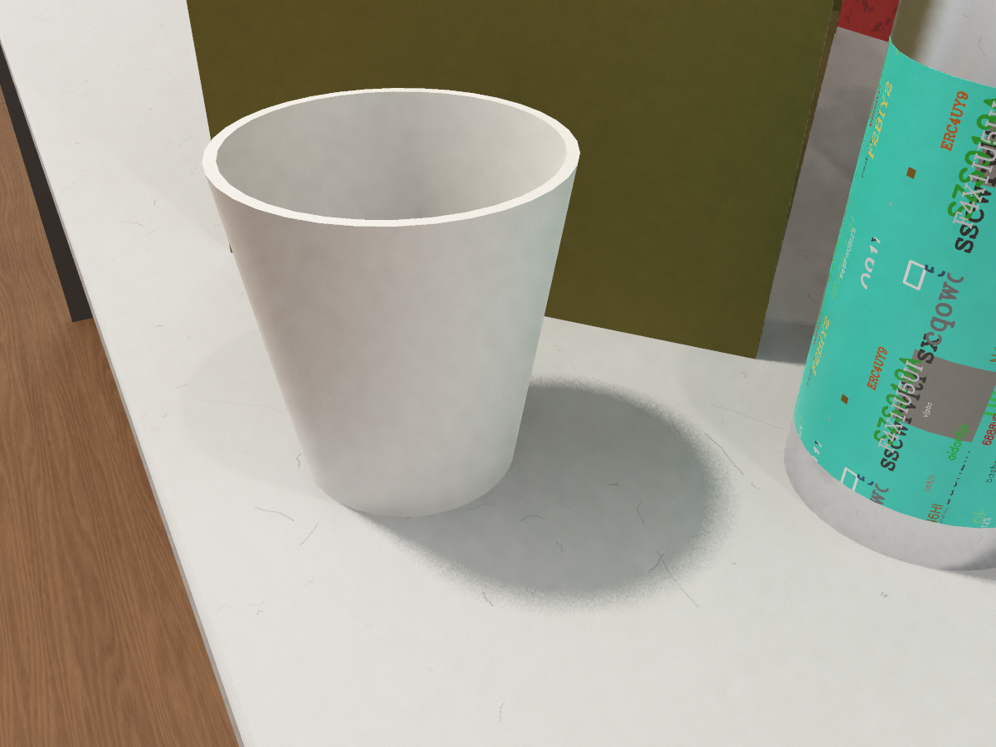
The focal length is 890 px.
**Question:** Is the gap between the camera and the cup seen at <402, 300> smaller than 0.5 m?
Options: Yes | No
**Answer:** Yes

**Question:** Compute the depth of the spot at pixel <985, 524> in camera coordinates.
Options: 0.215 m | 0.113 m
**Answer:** 0.215 m

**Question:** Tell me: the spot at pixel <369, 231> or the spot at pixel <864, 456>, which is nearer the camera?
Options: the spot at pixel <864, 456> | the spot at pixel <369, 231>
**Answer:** the spot at pixel <369, 231>

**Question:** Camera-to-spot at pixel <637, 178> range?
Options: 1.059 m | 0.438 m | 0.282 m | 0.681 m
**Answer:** 0.282 m

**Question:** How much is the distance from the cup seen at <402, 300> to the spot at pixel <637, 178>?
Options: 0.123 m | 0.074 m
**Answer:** 0.123 m

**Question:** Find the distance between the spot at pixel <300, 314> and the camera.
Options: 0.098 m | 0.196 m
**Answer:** 0.196 m

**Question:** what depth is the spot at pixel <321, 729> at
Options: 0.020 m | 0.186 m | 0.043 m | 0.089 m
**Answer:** 0.186 m

